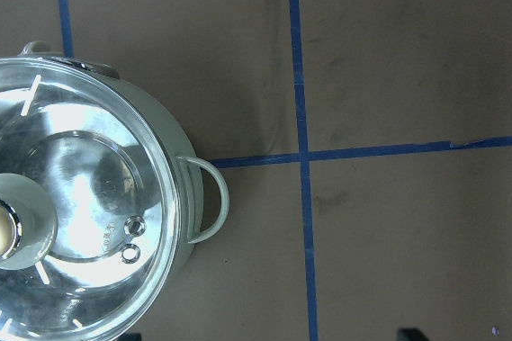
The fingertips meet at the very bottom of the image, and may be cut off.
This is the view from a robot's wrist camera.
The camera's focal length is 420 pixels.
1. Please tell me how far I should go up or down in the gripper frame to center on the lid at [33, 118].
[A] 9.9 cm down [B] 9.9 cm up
B
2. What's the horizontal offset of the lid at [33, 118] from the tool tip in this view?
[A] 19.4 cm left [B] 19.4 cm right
A
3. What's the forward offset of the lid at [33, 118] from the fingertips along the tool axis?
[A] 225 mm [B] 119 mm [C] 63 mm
A
